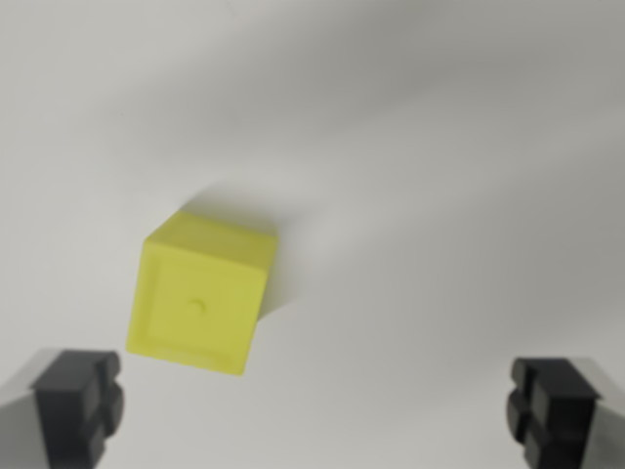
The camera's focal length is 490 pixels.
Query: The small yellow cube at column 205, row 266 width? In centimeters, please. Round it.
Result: 5 centimeters
